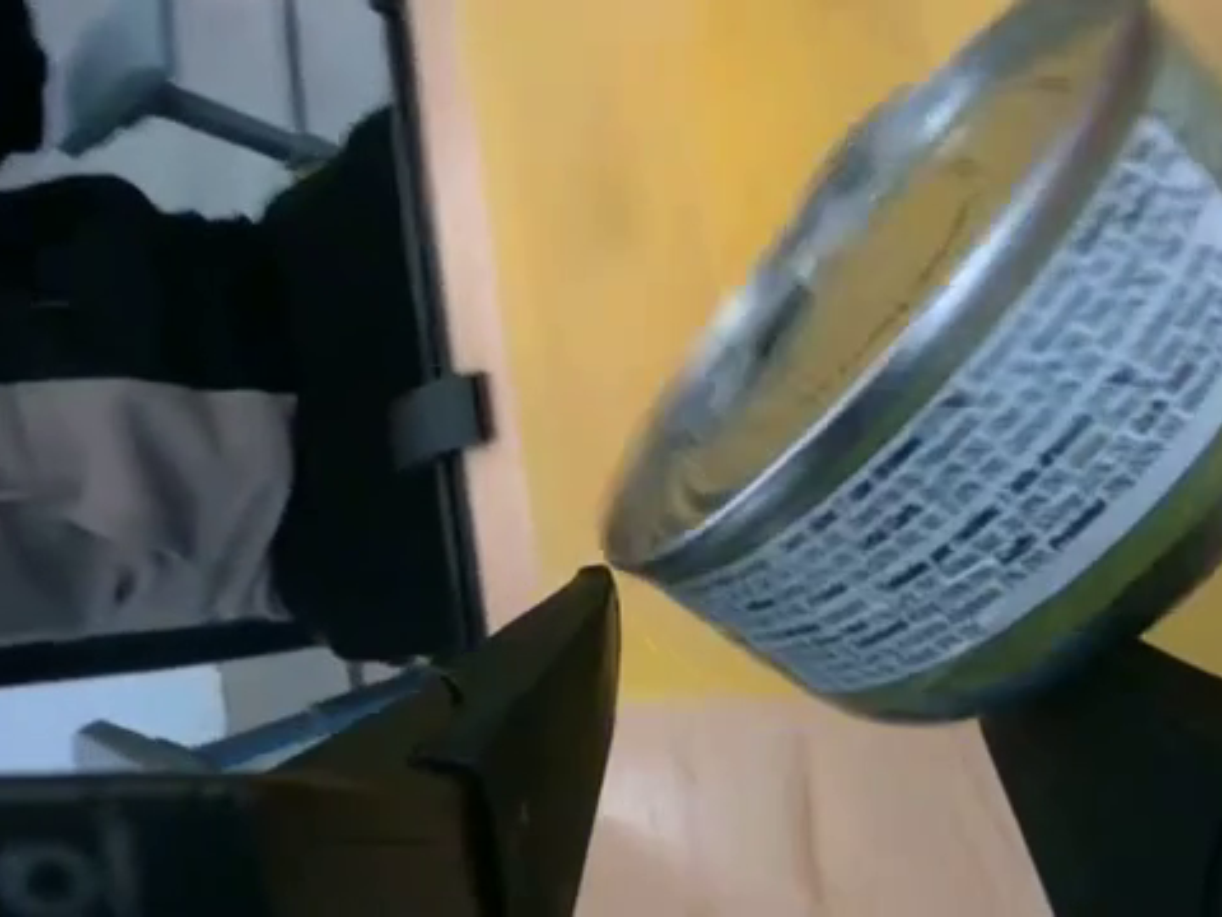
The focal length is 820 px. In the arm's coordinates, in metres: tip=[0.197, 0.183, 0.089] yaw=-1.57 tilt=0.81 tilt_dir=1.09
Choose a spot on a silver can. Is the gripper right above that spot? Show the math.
Silver can: pixel (986, 357)
Where the gripper would land: (1029, 545)
Offset right in the picture ≈ 0.041 m, after correcting for the viewing angle (in raw pixels, the point is left of the landing spot)
Offset up in the picture ≈ 0.026 m
Picture right, in the arm's axes = (cos(yaw), sin(yaw)) = (cos(-1.57), sin(-1.57)) = (0.001, -1.000)
Picture up, in the arm's axes = (-sin(yaw), cos(yaw)) = (1.000, 0.001)
Move = offset right * picture right + offset up * picture up = 0.041 * (0.001, -1.000) + 0.026 * (1.000, 0.001) = (0.026, -0.041) m
New position = tip + move = (0.197, 0.183) + (0.026, -0.041) = (0.223, 0.142) m
Distance to move = sqrt(0.026^2 + (-0.041)^2) = 0.049 m
Lined up (within 0.02 m)? 0.049 >= 0.02, so no
